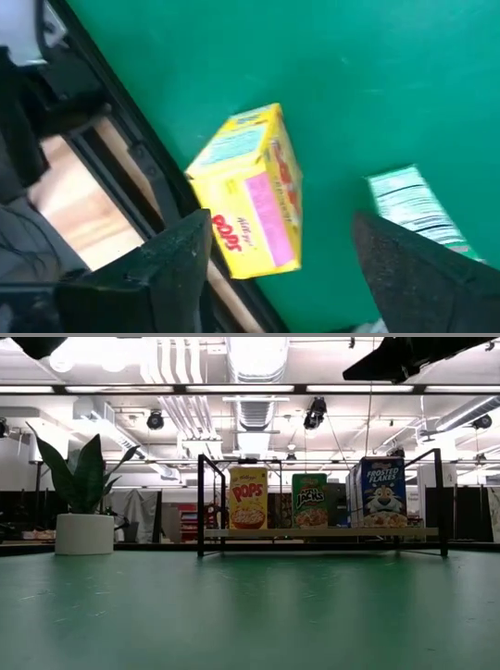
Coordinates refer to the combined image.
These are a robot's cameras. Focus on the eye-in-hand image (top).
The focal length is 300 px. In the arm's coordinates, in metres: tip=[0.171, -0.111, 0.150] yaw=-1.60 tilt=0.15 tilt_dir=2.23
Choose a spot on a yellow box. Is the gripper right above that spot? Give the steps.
Yellow box: at (251, 193)
Going straight down, the gripper lands at: (289, 109)
Offset right in the image ≈ -0.018 m
Offset up in the image ≈ -0.015 m
Image right, in the arm's axes = (cos(yaw), sin(yaw)) = (cos(-1.60), sin(-1.60)) = (-0.029, -1.000)
Image up, in the arm's axes = (-sin(yaw), cos(yaw)) = (1.000, -0.029)
Move = offset right × image right + offset up × image up = -0.018 × (-0.029, -1.000) + (-0.015) × (1.000, -0.029) = (-0.014, 0.018) m
New position = tip + move = (0.171, -0.111) + (-0.014, 0.018) = (0.157, -0.093) m
Distance to move = √((-0.014)² + 0.018²) = 0.023 m
Lined up (within 0.02 m)? 0.023 ≥ 0.02, so no
